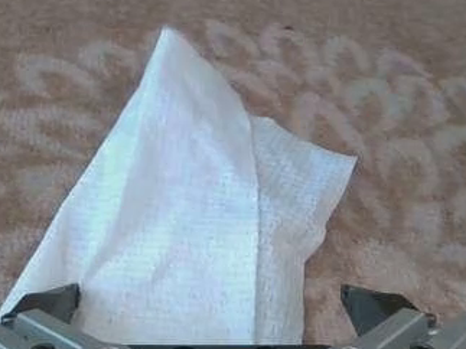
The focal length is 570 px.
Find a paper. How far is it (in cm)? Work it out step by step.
Location: (185, 234)
Opposite edges: (85, 171), (302, 298)
Span in the image = sqrt((302 - 85)^2 + (298 - 171)^2) = 251 px
Real span ≈ 10.8 cm
Distance from the camera = focal length * real span / span in the image = 570 * 10.8 / 251 = 24.5 cm
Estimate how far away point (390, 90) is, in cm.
37.3
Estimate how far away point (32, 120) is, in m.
0.29
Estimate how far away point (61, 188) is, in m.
0.26
